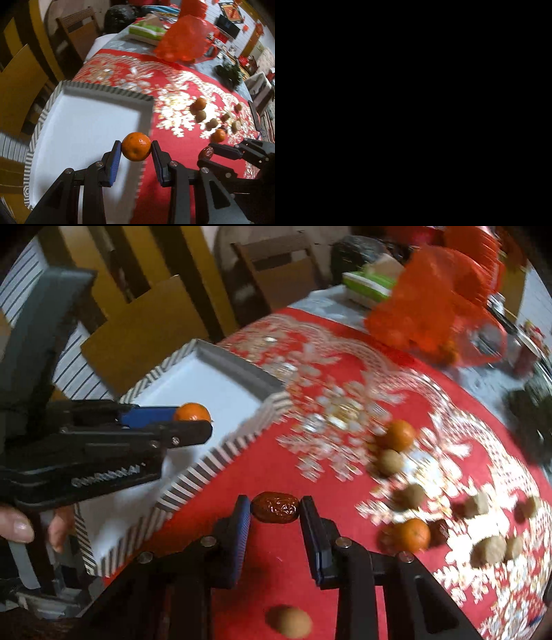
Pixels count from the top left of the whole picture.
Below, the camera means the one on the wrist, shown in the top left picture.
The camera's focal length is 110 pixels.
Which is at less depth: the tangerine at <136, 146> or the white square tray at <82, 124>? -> The tangerine
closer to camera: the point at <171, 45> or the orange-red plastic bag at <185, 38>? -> The orange-red plastic bag at <185, 38>
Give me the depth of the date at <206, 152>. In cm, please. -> 11.9 cm
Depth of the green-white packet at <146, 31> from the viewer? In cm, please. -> 31.5 cm
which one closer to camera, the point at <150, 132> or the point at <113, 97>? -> The point at <150, 132>
